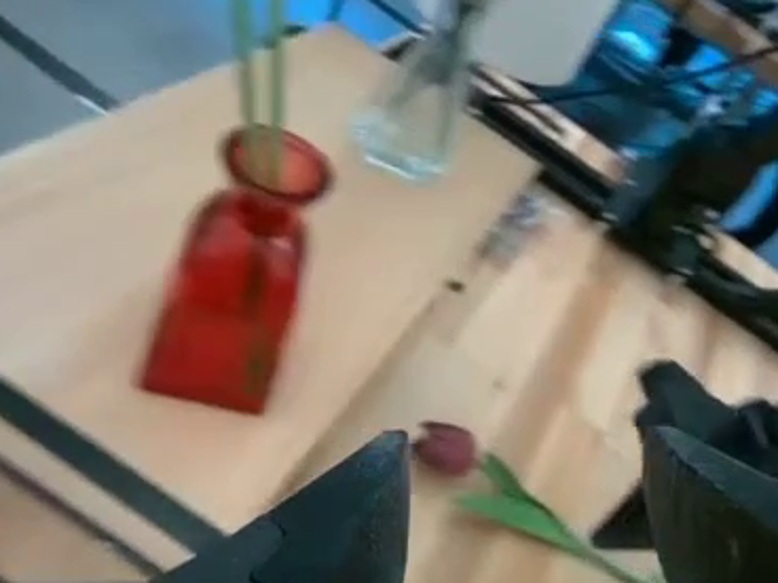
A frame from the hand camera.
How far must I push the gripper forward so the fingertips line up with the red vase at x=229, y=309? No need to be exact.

The approach-axis offset between the TCP and the red vase at x=229, y=309 is 14 centimeters.

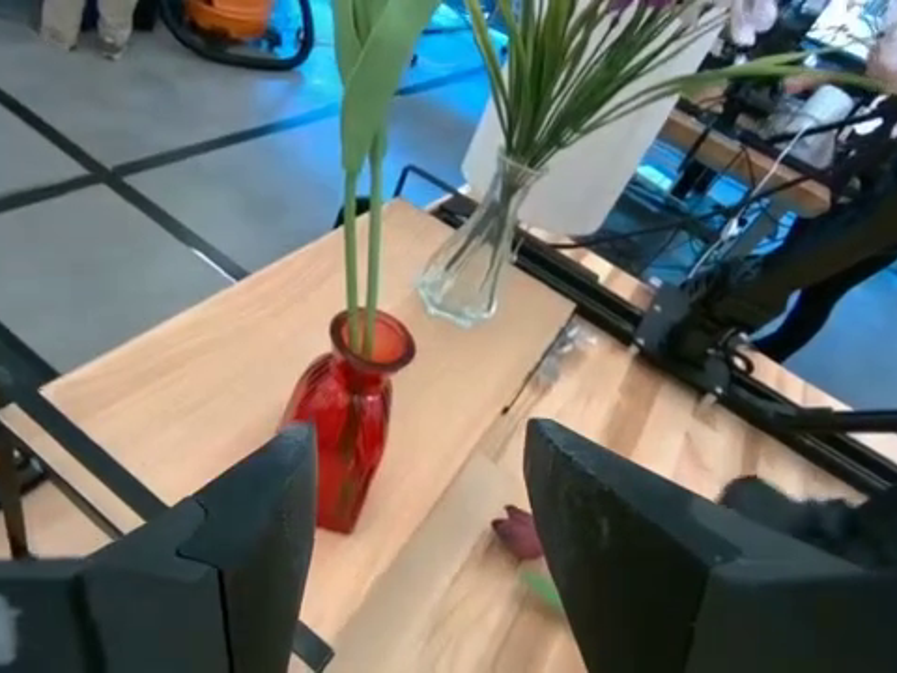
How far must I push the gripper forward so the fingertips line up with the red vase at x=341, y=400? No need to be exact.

The approach-axis offset between the TCP and the red vase at x=341, y=400 is 15 centimeters.

